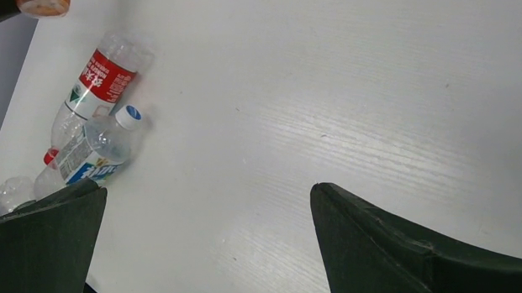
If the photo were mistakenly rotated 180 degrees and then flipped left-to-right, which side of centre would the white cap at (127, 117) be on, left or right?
Left.
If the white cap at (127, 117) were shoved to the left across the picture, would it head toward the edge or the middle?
The edge.
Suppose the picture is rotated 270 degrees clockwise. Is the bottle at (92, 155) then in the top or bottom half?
Bottom.
